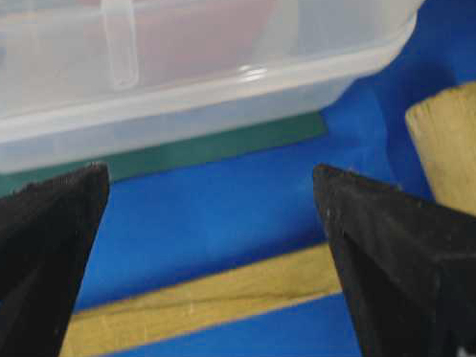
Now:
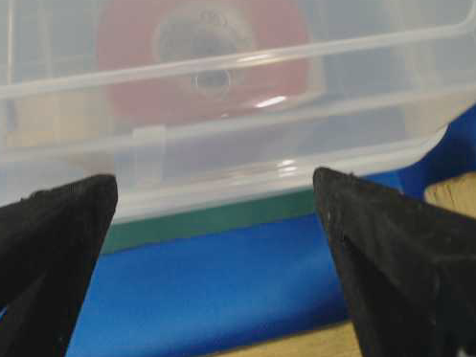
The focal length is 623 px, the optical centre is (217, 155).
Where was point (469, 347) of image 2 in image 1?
on the gripper
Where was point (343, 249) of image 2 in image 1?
on the gripper
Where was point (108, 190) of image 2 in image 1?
on the gripper
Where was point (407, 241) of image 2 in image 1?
on the gripper
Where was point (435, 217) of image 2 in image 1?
on the gripper
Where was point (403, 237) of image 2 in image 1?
on the gripper
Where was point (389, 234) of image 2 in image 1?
on the gripper
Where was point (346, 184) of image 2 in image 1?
on the gripper
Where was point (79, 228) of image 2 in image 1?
on the gripper
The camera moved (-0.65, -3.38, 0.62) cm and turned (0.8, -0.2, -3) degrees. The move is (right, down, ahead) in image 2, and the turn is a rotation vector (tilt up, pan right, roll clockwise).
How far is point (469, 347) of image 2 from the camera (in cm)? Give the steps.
Same point in image 1: it moves with the camera, so can't triangulate
Depth ~ 7.8 cm
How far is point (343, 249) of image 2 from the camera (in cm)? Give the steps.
Same point in image 1: it moves with the camera, so can't triangulate
Depth ~ 13.4 cm
